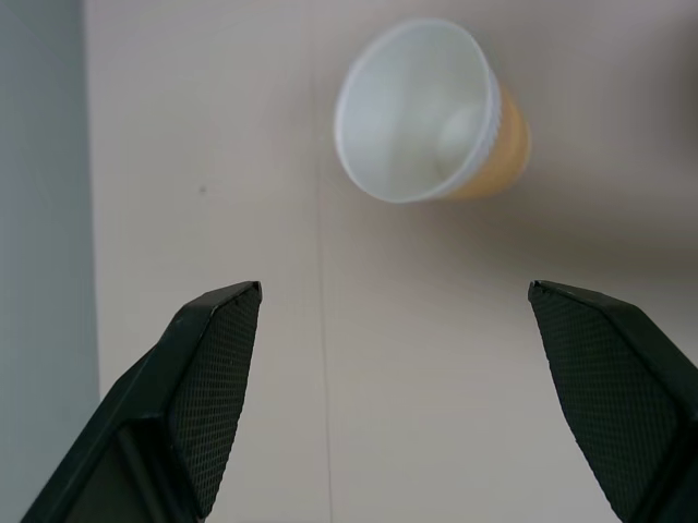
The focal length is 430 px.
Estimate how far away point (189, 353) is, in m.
0.07
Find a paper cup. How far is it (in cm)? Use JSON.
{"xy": [430, 128], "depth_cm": 23.7}
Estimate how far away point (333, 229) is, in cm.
31.8
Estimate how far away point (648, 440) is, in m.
0.06
